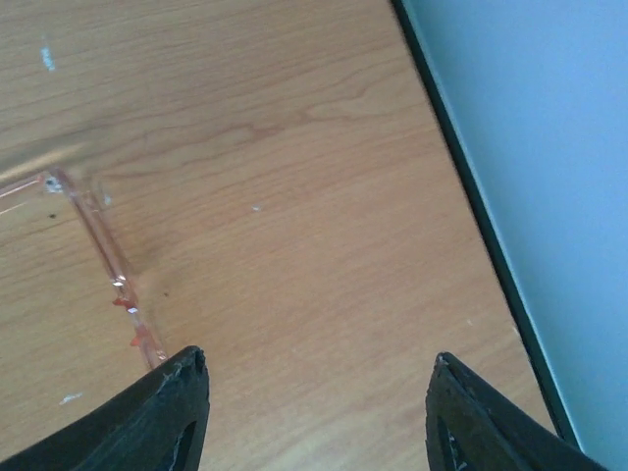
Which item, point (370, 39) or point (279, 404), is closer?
point (279, 404)

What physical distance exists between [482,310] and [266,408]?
14.9 centimetres

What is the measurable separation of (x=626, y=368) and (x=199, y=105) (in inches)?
12.54

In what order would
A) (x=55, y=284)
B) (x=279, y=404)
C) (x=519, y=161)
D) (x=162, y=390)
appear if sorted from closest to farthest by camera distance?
(x=162, y=390)
(x=55, y=284)
(x=279, y=404)
(x=519, y=161)

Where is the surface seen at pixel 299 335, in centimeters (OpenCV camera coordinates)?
(-0.8, 5.7, 21.8)

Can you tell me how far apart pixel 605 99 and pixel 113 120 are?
268 mm

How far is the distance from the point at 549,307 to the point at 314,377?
19.1cm

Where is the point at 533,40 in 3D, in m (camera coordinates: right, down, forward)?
(0.135, -0.118, 0.233)

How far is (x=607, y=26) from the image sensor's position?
196 mm

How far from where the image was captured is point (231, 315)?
0.209 meters

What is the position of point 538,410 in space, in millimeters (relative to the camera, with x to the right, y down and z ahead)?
(150, 118, 253)

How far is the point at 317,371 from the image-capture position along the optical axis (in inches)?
8.59

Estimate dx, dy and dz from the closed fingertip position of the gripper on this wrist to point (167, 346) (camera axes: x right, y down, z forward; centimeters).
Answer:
(-7.8, 2.6, 10.4)

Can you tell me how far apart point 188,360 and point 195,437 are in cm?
2.1

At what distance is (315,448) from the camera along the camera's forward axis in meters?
0.213

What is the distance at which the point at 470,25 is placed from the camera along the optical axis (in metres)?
0.269

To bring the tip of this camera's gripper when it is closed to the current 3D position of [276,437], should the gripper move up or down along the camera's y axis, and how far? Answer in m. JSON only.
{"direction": "down", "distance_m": 0.078}

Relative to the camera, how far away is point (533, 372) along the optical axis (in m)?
0.256

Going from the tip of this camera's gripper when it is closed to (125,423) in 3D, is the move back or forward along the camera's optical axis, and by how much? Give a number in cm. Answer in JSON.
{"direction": "back", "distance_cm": 3.7}

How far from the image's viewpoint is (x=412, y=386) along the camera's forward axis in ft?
0.761

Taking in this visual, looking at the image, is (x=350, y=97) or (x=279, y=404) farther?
(x=350, y=97)

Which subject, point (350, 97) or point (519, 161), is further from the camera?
point (519, 161)

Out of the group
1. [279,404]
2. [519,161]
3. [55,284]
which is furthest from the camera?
[519,161]

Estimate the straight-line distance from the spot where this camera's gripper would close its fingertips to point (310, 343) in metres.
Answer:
0.127

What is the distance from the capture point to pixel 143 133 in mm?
208

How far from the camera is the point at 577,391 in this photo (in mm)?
285

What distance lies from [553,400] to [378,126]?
0.237m
